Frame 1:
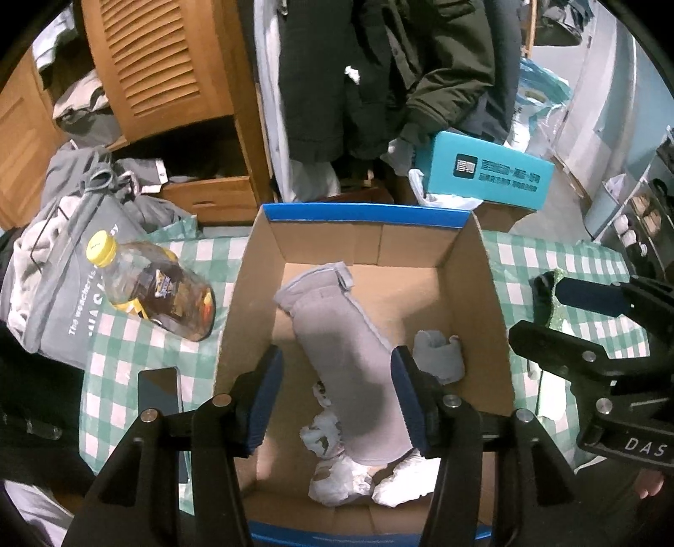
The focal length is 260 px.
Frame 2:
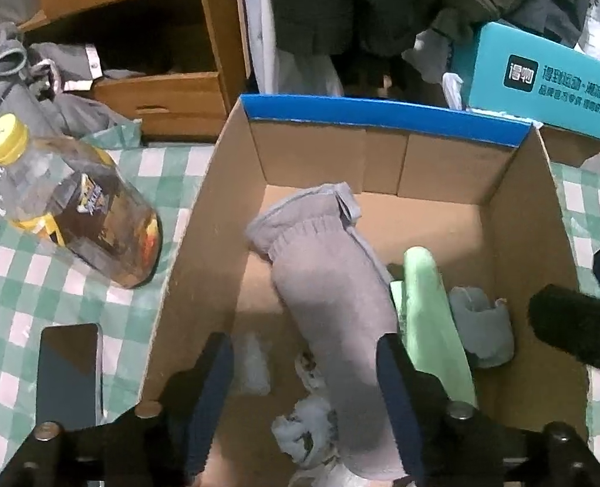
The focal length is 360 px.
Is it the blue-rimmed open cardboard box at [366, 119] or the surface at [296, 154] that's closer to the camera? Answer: blue-rimmed open cardboard box at [366, 119]
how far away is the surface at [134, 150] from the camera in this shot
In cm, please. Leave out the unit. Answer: 37.5
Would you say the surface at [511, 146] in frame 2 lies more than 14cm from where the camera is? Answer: Yes
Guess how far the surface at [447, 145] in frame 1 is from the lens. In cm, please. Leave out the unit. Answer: 41.9
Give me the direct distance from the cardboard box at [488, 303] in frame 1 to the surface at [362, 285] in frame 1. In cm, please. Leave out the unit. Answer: 16.4
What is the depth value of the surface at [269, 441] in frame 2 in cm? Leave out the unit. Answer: 24.0
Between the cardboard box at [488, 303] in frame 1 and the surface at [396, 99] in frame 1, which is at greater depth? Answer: surface at [396, 99] in frame 1
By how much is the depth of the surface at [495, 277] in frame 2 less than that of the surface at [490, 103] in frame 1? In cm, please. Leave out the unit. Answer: 10.3
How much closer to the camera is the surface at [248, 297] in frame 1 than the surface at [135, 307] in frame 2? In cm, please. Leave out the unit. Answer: 6.9
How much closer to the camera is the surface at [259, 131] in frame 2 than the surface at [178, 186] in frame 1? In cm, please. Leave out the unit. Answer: 40.6
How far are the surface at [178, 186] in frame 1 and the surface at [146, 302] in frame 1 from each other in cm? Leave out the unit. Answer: 68.9
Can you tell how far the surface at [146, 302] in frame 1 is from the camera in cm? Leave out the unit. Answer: 19.3
